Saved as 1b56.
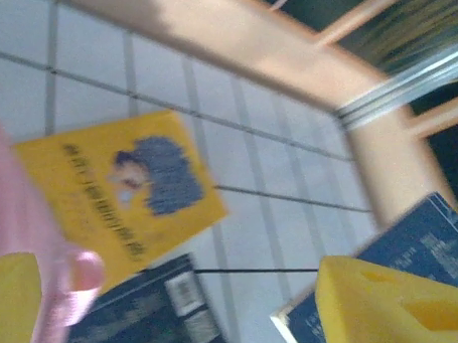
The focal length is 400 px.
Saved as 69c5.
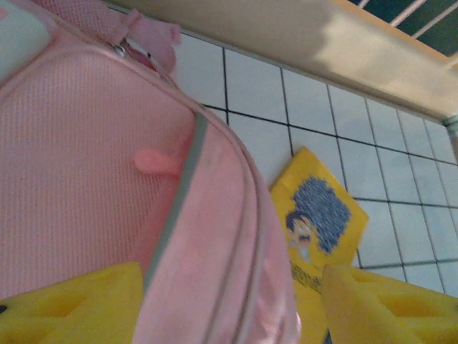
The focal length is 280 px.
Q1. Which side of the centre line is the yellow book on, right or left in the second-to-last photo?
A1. left

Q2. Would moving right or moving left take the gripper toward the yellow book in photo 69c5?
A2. right

